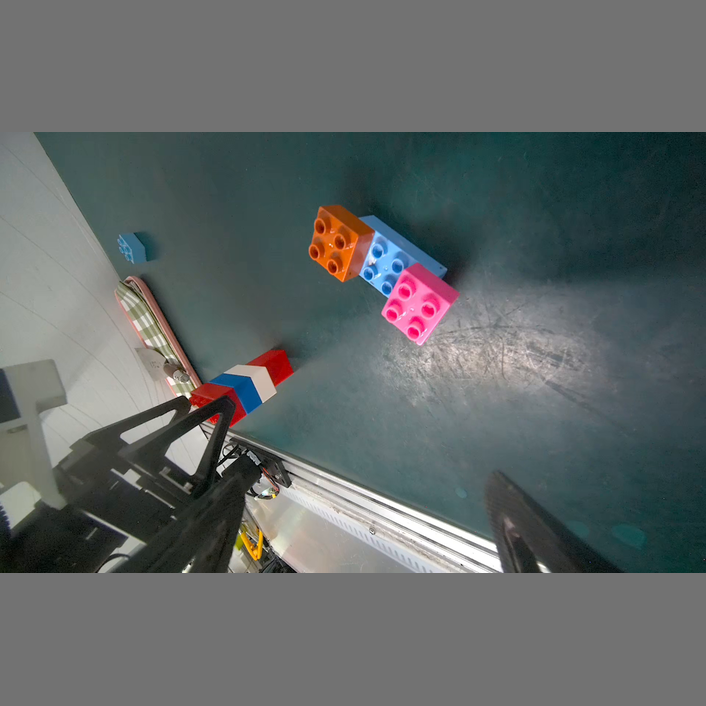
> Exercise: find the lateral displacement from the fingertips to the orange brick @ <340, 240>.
Left: 1.1 cm
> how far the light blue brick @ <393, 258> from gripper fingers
12.6 cm
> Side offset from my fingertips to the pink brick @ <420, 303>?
Right: 3.6 cm
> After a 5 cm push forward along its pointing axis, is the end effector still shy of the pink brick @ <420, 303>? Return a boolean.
True
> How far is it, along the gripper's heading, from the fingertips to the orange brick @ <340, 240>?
10.2 cm
